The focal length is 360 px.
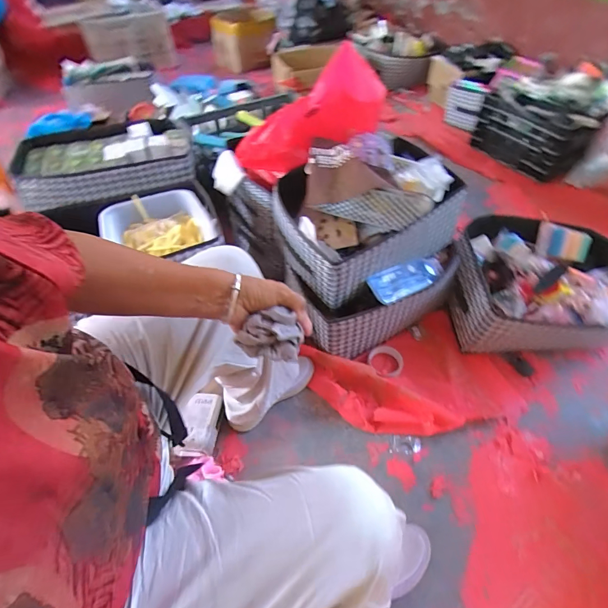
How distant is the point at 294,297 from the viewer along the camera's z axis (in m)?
0.422

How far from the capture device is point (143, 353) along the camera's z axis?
1.536 ft

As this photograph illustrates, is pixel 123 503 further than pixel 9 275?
Yes

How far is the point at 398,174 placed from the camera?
0.829m

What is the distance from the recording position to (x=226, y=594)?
0.971 ft

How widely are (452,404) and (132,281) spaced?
738 mm

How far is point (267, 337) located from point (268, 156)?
52.3 centimetres

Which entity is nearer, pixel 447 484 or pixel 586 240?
pixel 447 484

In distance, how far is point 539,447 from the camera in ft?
2.528

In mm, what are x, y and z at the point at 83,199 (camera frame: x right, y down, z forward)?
(-554, -266, 934)

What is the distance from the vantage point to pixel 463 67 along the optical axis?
6.087 ft

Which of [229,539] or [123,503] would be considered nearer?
[123,503]

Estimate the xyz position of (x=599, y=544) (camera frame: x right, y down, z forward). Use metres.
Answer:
(0.550, 0.446, 0.665)

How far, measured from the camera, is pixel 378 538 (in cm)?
31.4

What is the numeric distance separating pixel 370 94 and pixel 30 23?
2181mm

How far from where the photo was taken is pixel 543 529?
2.260 feet

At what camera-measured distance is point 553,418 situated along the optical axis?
0.833 meters

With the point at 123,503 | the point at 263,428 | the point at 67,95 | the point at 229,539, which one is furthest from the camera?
the point at 67,95

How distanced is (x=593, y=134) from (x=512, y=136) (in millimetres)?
273

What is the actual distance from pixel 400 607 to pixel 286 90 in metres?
1.951

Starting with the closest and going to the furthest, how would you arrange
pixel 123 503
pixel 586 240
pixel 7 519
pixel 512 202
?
pixel 7 519 → pixel 123 503 → pixel 586 240 → pixel 512 202

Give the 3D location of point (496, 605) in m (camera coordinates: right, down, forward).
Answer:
(0.330, 0.514, 0.625)

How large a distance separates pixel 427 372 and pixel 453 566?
385 millimetres
